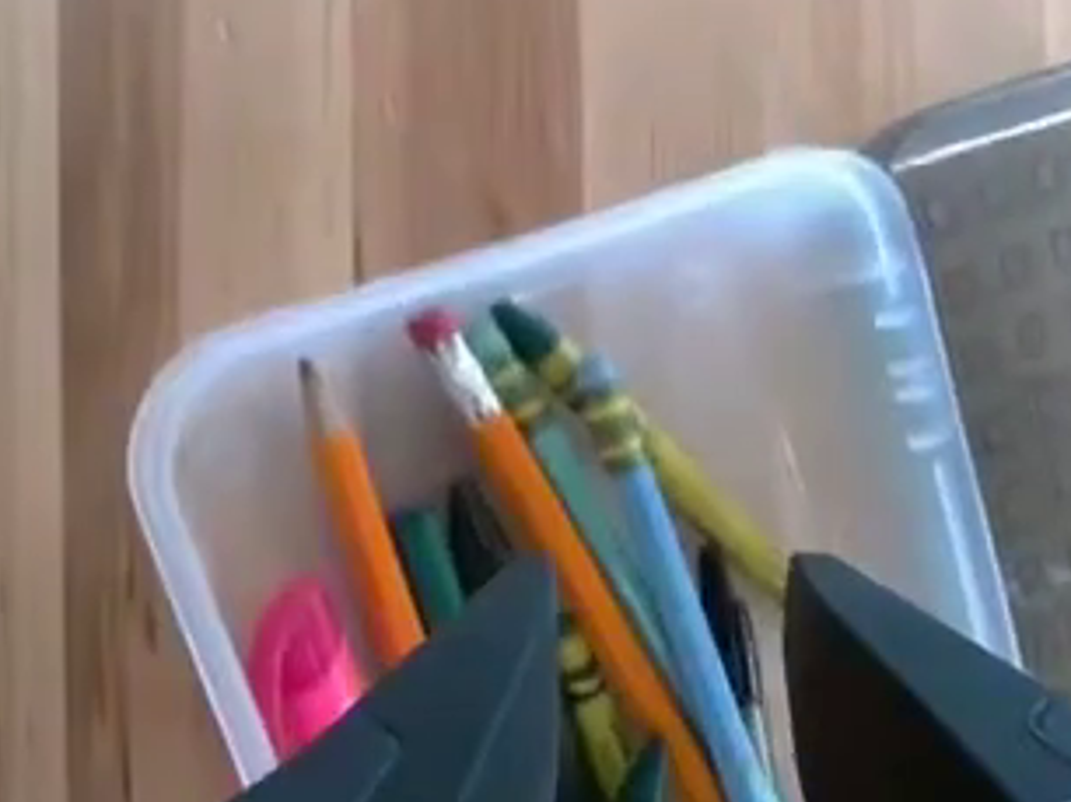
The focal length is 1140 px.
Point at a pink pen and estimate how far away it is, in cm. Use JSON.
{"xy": [306, 677], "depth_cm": 16.6}
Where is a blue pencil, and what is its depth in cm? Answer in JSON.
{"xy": [607, 415], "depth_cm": 19.0}
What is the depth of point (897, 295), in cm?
19.8
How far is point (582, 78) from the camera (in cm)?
20.5
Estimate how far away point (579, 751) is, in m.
0.190
